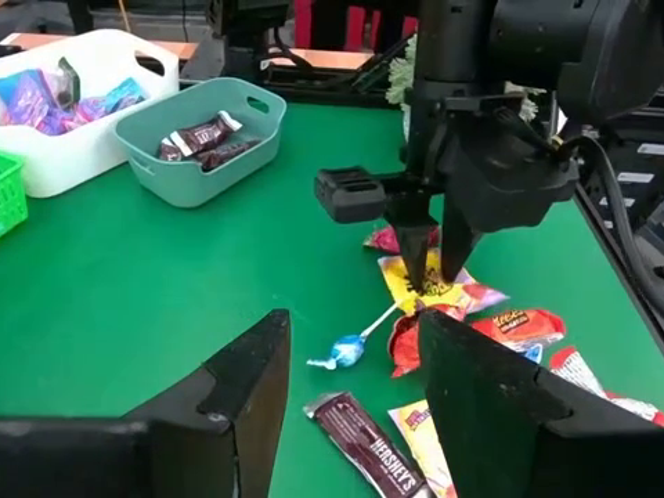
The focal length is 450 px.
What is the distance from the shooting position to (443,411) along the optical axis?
9.0 cm

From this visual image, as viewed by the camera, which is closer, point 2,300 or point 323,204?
point 323,204

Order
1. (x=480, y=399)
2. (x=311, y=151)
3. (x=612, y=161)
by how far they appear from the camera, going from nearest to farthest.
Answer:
(x=480, y=399) < (x=311, y=151) < (x=612, y=161)

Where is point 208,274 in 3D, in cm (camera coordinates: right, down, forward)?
(-10.0, 2.1, 35.4)

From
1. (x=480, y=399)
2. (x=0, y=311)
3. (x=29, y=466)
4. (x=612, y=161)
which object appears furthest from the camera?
(x=612, y=161)

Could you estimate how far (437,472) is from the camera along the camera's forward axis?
0.26 m

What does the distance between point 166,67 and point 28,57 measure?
0.449 feet

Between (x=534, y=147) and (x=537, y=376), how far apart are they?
227mm

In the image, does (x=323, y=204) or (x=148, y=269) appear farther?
(x=148, y=269)

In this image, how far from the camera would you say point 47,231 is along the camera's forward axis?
37.0 cm

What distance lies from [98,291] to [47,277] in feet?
0.15

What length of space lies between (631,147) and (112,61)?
0.65 m

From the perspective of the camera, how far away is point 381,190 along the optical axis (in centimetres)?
28.4

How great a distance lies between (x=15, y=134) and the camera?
13.72 inches

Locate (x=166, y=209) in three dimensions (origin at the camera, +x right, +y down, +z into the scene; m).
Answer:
(-0.153, -0.036, 0.404)

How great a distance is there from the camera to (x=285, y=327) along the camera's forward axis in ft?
0.30

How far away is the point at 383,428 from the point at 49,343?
0.23 m

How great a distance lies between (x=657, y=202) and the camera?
662mm

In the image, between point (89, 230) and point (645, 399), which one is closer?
point (645, 399)

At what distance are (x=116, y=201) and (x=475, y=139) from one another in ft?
1.04

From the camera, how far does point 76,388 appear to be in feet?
0.91

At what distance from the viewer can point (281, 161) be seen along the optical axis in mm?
472

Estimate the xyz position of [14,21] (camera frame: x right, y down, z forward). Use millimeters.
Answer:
(-1577, -1133, 2101)
